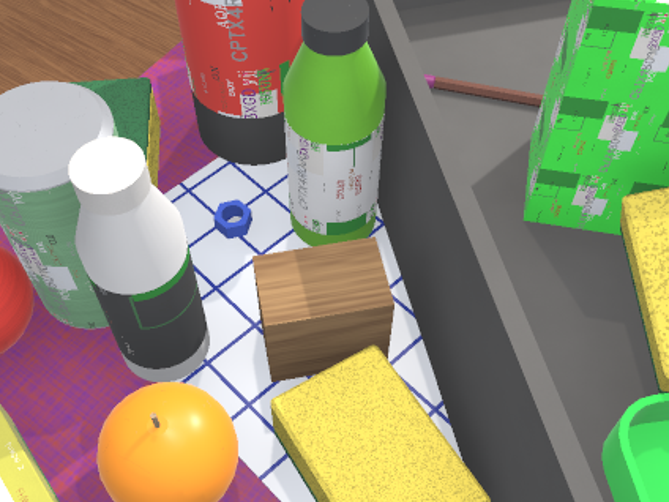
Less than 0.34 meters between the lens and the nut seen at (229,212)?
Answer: no
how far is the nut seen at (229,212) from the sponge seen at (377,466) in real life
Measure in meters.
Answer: 0.188 meters
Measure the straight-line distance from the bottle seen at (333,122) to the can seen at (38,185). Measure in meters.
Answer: Just about 0.136 meters.
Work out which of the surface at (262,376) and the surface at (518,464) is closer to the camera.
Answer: I'd say the surface at (518,464).
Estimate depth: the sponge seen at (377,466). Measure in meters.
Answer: About 0.352 meters from the camera.
